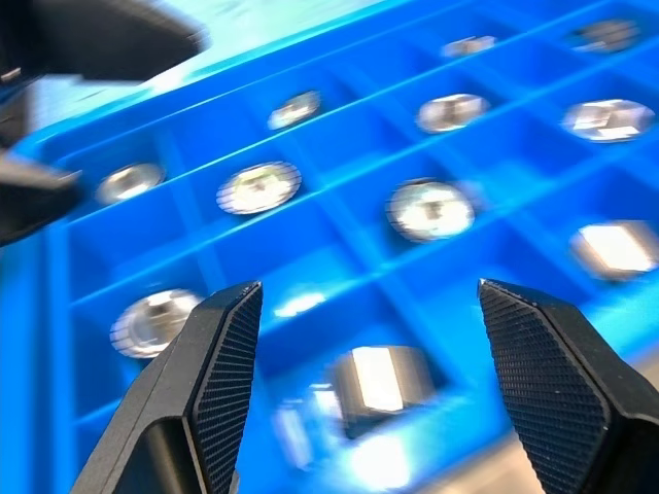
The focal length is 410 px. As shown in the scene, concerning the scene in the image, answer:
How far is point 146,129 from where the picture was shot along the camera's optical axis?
0.703ft

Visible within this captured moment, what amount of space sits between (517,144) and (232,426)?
0.189m

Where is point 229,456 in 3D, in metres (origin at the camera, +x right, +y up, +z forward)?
(-0.017, -0.038, 0.073)

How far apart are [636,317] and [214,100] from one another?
0.209 m

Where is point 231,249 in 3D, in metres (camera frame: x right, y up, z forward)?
(-0.039, -0.001, 0.170)

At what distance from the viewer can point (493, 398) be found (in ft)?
0.338

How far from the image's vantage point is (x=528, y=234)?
0.497 feet

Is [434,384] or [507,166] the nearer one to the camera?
[434,384]

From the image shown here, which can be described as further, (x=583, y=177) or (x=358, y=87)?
(x=358, y=87)

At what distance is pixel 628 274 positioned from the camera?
0.458 feet

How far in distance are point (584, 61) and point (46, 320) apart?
0.907 feet

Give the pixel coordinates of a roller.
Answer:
(373, 379)

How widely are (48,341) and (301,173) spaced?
0.123 m

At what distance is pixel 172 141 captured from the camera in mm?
223

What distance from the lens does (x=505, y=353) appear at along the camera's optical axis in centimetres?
9.2

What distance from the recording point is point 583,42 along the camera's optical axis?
0.219m

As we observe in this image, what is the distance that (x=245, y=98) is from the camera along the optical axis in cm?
22.6

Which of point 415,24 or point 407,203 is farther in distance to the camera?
point 415,24
